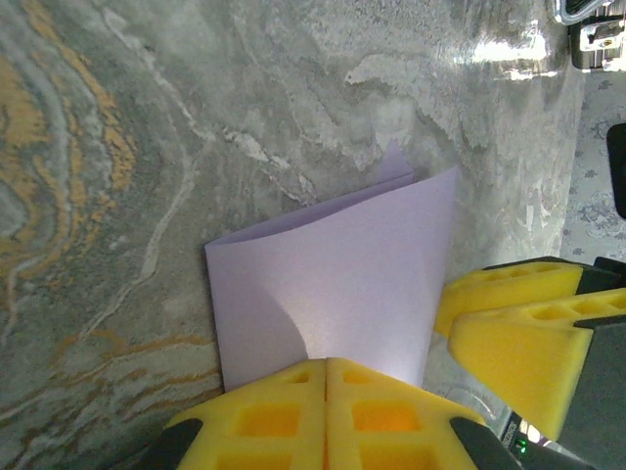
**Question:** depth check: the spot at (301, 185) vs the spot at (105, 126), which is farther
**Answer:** The spot at (301, 185).

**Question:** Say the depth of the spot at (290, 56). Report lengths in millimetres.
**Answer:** 77 mm.

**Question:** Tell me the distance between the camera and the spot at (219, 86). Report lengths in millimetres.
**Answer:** 65 mm.

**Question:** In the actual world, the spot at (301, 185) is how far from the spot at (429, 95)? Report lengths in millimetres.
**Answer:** 70 mm.

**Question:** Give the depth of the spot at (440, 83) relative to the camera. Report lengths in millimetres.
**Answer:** 133 mm.

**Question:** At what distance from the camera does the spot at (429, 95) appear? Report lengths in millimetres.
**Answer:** 129 mm.

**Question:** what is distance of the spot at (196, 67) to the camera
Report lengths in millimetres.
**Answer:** 61 mm.

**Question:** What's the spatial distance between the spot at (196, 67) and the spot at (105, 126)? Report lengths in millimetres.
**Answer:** 18 mm.

